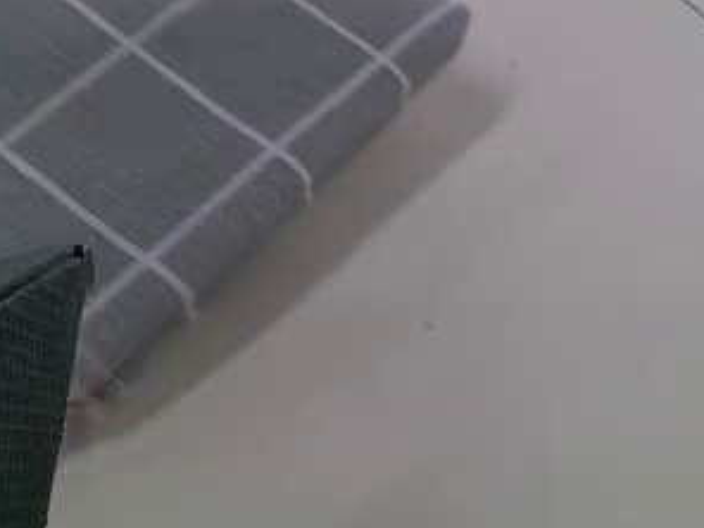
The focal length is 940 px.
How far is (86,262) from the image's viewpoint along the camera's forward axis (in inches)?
4.00

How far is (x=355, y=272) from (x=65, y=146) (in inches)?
2.55

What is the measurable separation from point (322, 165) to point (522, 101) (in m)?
0.081

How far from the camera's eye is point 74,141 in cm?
18.0

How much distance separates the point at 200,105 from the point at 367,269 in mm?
49

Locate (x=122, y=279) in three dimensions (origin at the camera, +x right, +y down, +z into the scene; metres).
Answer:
(-0.040, 0.003, 0.165)

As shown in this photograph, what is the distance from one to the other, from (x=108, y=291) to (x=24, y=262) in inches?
2.89

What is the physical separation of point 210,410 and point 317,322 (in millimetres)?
30

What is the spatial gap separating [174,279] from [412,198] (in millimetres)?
69

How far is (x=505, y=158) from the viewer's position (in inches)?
9.20

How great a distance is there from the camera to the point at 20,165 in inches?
6.90

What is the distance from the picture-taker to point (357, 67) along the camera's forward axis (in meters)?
0.204

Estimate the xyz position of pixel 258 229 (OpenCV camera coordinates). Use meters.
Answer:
(-0.018, -0.007, 0.181)

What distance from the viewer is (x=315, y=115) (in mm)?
195

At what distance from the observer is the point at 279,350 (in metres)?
0.185

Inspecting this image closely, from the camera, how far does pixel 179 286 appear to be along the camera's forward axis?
16.9 cm

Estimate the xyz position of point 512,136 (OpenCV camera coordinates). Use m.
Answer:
(0.041, -0.033, 0.240)

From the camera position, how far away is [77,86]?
0.617ft
